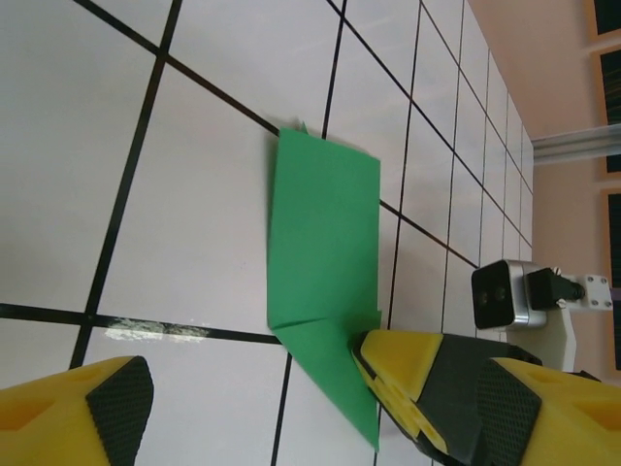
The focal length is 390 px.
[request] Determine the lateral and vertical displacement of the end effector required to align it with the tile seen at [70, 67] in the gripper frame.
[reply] 0.078 meters left, then 0.066 meters up.
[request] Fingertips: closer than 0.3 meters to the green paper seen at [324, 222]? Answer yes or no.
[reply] Yes.
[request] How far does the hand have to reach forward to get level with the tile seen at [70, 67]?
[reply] 0.063 meters.
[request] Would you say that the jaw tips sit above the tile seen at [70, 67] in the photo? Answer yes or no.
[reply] No.
